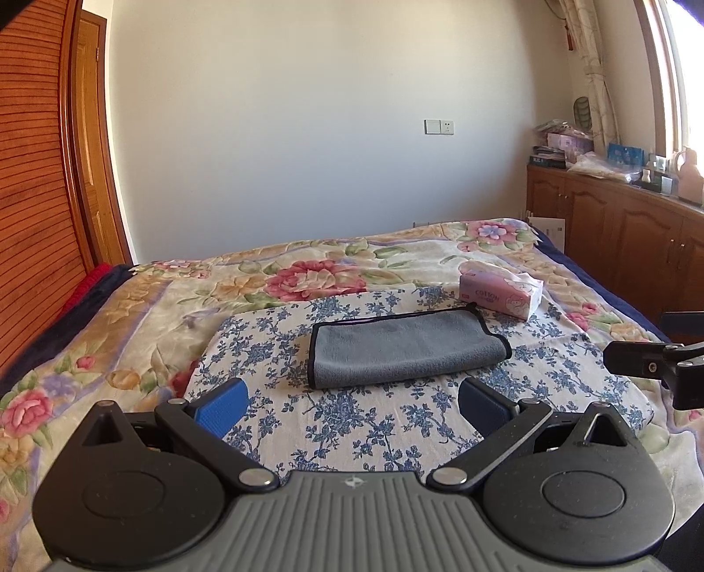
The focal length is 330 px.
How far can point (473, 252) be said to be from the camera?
0.975 meters

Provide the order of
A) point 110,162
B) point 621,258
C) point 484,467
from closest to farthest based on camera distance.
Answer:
1. point 484,467
2. point 621,258
3. point 110,162

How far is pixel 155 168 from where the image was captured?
1.567 metres

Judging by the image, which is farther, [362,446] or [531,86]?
[531,86]

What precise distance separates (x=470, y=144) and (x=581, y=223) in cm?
78.7

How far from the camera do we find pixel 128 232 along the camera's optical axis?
5.569 feet

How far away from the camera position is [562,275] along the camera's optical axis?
777 millimetres

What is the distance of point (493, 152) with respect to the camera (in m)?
1.712

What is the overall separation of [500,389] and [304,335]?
0.352 metres

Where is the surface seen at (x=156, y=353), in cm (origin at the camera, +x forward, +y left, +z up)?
(59.2, 41.8, -10.2)

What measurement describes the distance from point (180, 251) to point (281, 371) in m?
1.705

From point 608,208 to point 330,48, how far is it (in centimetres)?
164.1

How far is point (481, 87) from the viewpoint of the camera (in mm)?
1529

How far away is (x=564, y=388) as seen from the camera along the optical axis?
0.392 meters

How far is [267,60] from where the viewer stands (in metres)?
1.380

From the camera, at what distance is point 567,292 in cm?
69.1

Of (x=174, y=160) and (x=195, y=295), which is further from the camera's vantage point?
(x=174, y=160)

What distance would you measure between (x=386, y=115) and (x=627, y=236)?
137.9 centimetres

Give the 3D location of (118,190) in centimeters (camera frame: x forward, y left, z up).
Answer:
(155.4, 147.9, 71.1)

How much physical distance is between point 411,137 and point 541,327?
148.9 cm

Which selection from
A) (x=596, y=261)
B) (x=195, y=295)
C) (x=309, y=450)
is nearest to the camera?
(x=309, y=450)

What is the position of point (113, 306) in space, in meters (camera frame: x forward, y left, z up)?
(0.700, 0.644, -0.005)

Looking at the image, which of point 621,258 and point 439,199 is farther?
point 439,199
